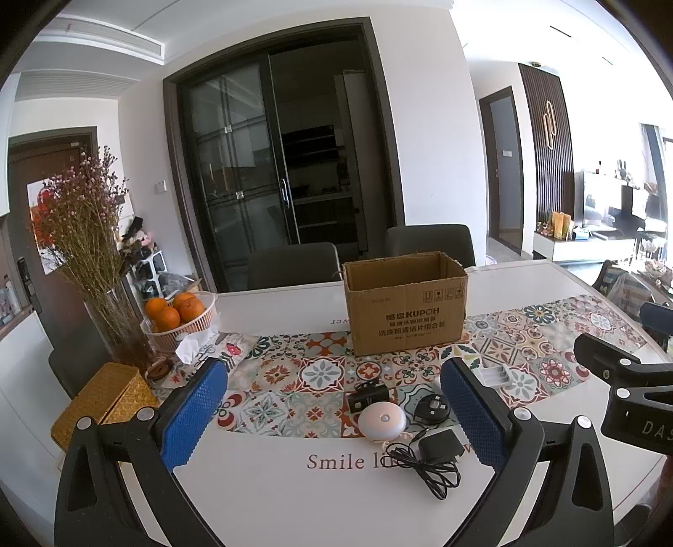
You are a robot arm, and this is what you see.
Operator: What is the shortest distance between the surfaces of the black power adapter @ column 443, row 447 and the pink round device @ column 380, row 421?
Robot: 33 mm
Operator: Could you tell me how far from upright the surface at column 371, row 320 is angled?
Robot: 1 deg
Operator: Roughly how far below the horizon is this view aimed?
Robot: 22 deg
